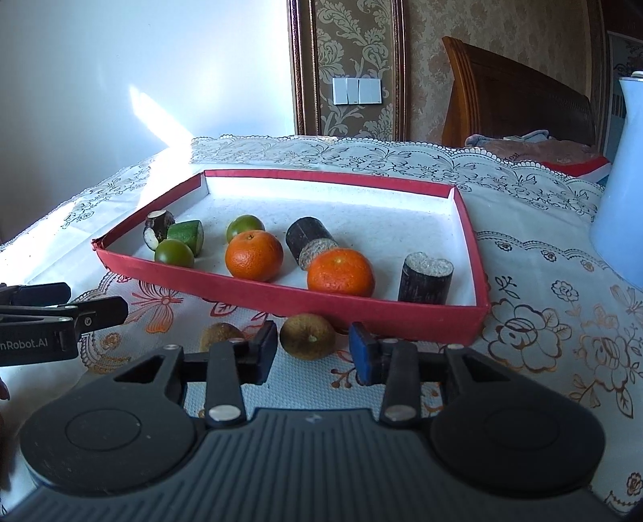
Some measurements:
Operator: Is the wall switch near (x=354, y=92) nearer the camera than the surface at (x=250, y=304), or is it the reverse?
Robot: The surface at (x=250, y=304).
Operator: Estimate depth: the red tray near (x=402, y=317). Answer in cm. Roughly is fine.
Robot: 16 cm.
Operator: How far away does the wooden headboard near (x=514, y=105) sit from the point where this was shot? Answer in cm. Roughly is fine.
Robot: 101 cm.
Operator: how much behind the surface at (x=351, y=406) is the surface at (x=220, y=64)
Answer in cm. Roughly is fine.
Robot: 59 cm.
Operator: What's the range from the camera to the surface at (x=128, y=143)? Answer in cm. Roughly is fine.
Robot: 76 cm.
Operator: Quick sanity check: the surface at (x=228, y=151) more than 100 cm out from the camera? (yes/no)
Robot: No.
